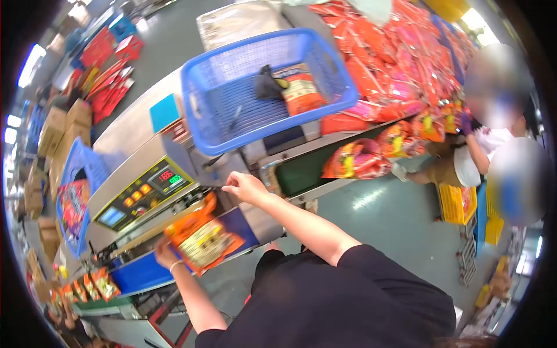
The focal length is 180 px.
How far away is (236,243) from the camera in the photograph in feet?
1.641

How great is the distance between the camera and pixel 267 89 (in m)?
0.663

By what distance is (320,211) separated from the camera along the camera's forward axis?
1.380 meters

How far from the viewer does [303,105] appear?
0.654 m

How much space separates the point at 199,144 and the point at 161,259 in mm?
401

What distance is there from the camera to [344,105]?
1.719ft

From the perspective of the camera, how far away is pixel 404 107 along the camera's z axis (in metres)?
0.611

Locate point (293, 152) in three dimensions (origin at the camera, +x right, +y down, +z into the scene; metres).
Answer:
(0.062, -0.086, 0.660)

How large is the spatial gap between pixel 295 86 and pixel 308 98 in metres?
0.074

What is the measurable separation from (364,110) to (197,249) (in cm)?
79.1

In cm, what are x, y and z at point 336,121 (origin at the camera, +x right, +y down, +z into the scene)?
(24.3, -22.5, 68.2)

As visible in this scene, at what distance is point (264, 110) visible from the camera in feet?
2.325

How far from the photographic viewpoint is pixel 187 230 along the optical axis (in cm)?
48.9

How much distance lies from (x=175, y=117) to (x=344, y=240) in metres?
0.724

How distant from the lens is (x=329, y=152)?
69.7cm

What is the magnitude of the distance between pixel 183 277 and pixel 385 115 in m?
0.933

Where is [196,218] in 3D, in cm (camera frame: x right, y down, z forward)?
(-24.6, 12.9, 49.7)
